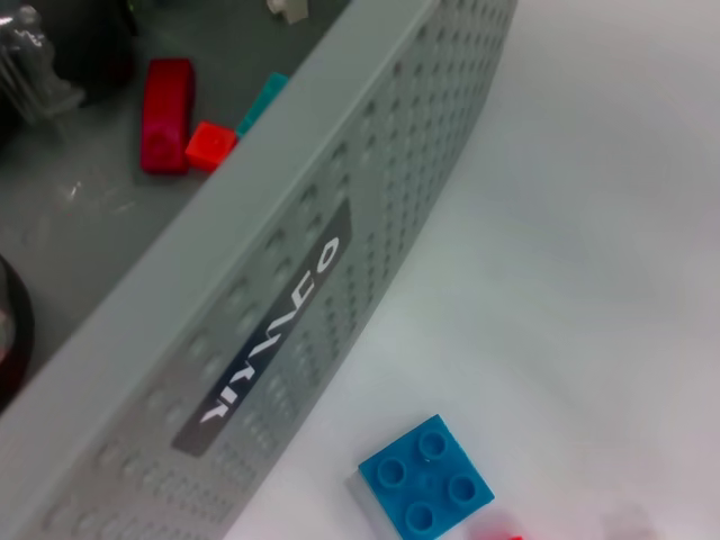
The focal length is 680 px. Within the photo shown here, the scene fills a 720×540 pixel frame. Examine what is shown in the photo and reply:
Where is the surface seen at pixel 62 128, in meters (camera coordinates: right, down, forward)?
(-0.115, -0.058, 0.273)

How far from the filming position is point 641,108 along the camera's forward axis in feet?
0.913

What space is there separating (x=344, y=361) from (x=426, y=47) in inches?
4.99

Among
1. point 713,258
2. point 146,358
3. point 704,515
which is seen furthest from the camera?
point 713,258

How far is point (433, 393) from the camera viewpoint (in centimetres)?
23.3

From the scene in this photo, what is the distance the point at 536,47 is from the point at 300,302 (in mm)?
200

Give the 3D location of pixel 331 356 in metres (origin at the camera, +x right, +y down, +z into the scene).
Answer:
(-0.006, 0.023, 0.197)

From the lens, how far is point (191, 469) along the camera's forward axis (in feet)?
0.448

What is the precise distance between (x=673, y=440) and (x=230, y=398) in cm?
16.2

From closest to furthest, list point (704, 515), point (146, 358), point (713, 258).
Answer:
point (146, 358) → point (704, 515) → point (713, 258)

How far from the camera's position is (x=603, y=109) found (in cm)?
27.8

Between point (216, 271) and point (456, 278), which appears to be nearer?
point (216, 271)

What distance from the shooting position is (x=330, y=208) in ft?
0.424

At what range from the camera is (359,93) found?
92 millimetres

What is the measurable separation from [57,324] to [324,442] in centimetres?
10.2

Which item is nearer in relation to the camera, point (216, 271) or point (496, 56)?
point (216, 271)

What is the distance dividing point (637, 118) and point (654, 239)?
5.4 centimetres

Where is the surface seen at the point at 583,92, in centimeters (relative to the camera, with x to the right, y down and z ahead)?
(9.4, -7.4, 28.1)

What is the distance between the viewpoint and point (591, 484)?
222 millimetres

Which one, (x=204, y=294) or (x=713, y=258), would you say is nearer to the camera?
(x=204, y=294)

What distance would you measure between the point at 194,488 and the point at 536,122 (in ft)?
0.654

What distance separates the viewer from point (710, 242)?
25.4 cm

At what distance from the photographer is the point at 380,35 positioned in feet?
0.314
